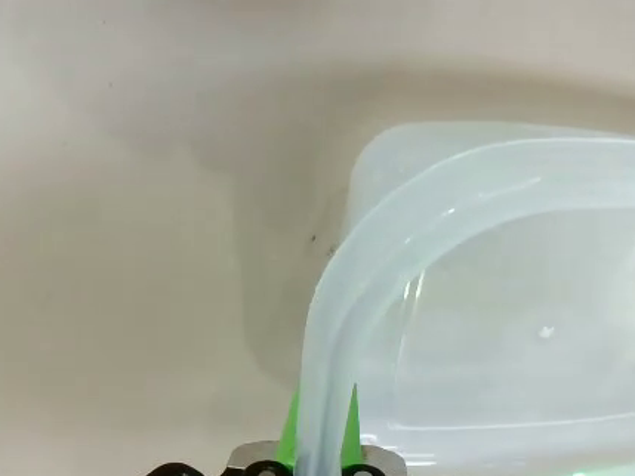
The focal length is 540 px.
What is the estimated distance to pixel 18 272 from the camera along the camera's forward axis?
0.612 feet

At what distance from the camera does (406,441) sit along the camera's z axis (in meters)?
0.232

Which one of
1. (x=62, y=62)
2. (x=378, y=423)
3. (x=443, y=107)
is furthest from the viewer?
(x=378, y=423)

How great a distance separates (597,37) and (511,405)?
165mm

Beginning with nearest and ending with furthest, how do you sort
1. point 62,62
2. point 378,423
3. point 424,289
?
point 62,62 → point 424,289 → point 378,423

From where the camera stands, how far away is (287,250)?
0.194 meters

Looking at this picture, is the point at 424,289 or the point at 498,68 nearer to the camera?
the point at 498,68

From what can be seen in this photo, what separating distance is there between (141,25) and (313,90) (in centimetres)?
5.8

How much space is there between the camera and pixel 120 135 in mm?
169

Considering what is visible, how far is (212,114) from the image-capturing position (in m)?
0.169

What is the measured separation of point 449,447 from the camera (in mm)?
235

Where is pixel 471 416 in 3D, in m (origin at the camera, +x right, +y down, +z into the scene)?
(0.072, 0.081, 0.232)

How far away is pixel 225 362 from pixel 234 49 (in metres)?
0.124

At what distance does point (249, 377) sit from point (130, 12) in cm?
15.0

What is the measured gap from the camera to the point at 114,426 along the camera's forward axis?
0.226 metres

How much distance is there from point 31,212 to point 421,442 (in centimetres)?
19.4

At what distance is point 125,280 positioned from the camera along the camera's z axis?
19.3 centimetres

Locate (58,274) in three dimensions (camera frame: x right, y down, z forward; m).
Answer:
(-0.099, 0.012, 0.189)

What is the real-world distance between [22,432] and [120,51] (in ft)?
0.619

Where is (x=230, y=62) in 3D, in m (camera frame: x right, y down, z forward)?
(-0.027, -0.056, 0.162)

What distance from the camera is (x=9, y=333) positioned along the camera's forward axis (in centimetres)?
19.8

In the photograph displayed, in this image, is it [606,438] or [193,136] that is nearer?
[193,136]
